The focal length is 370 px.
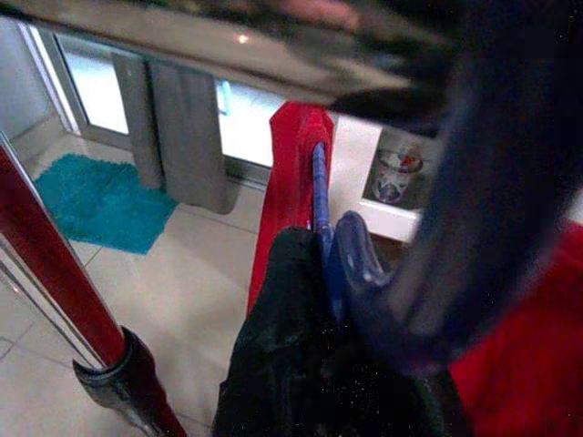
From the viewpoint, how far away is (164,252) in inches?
38.82

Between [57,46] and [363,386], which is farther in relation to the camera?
[57,46]

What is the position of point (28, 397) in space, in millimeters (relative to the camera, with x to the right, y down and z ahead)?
(-546, 377, 765)

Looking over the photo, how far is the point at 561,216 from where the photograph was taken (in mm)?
62

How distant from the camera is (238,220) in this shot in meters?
1.07

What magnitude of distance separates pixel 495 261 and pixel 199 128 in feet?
2.80

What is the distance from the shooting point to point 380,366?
0.07m

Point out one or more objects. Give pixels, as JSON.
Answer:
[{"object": "blue plastic hanger", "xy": [321, 196]}]

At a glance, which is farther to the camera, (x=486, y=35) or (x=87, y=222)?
(x=87, y=222)

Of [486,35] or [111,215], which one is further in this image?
[111,215]

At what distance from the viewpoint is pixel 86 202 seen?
3.491ft

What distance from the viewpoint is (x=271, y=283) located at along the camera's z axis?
0.07 meters

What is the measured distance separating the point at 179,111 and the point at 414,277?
836 mm

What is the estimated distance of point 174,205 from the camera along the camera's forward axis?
108.1 centimetres

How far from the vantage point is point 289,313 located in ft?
0.22

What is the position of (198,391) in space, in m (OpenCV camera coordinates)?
(-0.198, 0.376, 0.785)

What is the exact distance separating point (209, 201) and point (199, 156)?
16.5cm
